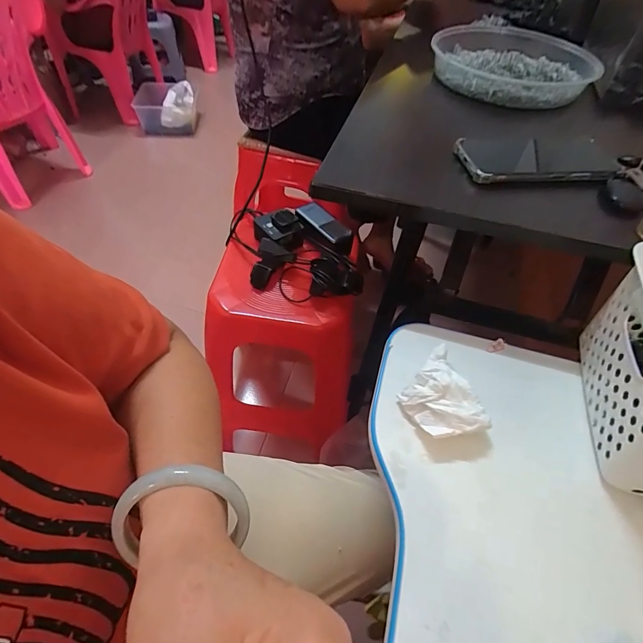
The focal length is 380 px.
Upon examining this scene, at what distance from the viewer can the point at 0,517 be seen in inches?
6.64

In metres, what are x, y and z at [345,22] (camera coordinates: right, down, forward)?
(0.050, -0.662, 0.904)

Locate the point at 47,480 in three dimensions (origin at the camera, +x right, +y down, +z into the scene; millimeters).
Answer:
(-149, 87, 191)

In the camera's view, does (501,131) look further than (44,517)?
Yes

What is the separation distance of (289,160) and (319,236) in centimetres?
40.6

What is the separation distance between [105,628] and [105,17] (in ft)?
8.818

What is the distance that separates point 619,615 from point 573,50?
738mm

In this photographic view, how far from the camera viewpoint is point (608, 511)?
1.007 ft

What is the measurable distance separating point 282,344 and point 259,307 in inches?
3.07

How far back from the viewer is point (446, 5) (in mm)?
1019

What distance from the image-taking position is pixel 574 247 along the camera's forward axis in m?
0.385

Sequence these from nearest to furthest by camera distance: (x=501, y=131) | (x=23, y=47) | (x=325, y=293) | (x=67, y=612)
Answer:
1. (x=67, y=612)
2. (x=501, y=131)
3. (x=325, y=293)
4. (x=23, y=47)

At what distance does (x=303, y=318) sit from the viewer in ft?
2.163

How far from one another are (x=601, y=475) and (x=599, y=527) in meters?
0.042

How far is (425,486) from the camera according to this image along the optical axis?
0.305 meters

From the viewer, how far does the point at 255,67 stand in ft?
2.904

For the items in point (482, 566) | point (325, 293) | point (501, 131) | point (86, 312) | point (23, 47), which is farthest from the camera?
point (23, 47)

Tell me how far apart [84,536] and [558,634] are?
30.9cm

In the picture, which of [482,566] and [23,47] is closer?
[482,566]

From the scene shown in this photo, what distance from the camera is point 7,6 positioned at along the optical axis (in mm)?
1401

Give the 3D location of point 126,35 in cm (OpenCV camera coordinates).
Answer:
(-109.9, -157.9, 218.6)

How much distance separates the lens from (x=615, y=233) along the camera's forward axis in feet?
1.390

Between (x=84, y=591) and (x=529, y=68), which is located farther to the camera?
(x=529, y=68)
